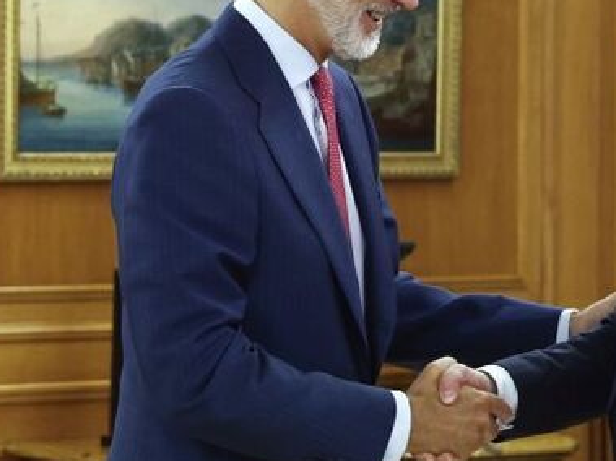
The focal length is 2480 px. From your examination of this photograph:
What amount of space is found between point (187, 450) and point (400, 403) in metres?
0.30

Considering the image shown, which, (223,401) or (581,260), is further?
(581,260)

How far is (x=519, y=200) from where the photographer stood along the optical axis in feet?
24.7

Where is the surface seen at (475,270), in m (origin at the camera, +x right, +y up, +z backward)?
(0.51, -0.12, -7.49)

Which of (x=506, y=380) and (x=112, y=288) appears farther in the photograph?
(x=112, y=288)

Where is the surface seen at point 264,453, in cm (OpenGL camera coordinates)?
(-6, -30, -330)

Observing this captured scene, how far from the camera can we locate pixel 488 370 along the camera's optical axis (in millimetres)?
3824

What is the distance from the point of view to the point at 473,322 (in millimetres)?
4219

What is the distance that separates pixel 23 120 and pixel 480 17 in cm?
148

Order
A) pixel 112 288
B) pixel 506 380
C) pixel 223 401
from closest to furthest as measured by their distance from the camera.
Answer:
pixel 223 401 → pixel 506 380 → pixel 112 288

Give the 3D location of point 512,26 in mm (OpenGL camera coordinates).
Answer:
(622, 621, -7528)

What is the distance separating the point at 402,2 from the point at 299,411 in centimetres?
67

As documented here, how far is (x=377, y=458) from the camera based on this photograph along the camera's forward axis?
3356mm

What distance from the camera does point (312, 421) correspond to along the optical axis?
3.29 meters

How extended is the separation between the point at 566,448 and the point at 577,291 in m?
0.80

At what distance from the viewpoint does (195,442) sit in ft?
11.0

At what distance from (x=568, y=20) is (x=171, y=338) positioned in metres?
4.48

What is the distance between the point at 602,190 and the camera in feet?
24.9

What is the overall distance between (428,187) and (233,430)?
4203mm

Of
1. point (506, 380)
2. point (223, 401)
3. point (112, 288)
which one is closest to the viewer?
point (223, 401)

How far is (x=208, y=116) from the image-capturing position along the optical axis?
334cm

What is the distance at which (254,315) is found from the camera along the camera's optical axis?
11.1 ft

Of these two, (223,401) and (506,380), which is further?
(506,380)
